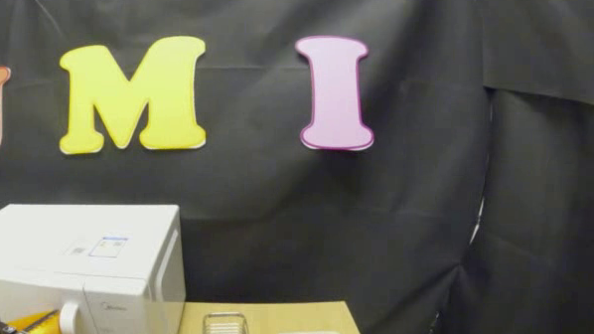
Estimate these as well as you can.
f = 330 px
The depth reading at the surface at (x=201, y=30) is 64.7cm.
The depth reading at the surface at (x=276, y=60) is 68.9cm.
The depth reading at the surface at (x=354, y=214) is 77.8cm.
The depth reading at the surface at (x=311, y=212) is 75.6cm.
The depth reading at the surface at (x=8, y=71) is 52.1cm.
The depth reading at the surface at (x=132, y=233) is 46.0cm.
